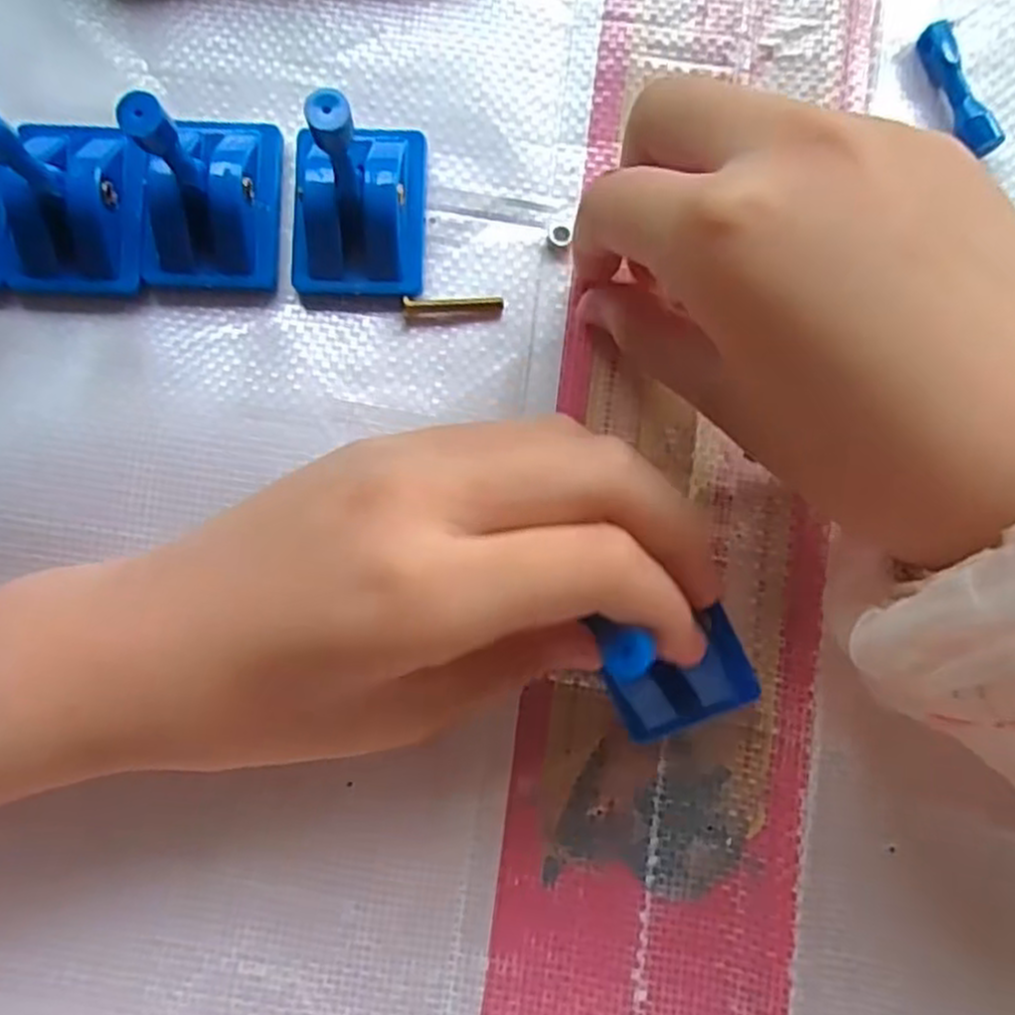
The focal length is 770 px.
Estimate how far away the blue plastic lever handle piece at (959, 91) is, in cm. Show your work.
Edge pixels: (928, 25), (988, 155)
Actual size ≈ 3.9 cm
Size in the image = √((988 − 928)² + (155 − 25)²) = 143 px
Depth = focal length × actual size ÷ size in the image = 770 × 3.9 ÷ 143 = 21.0 cm
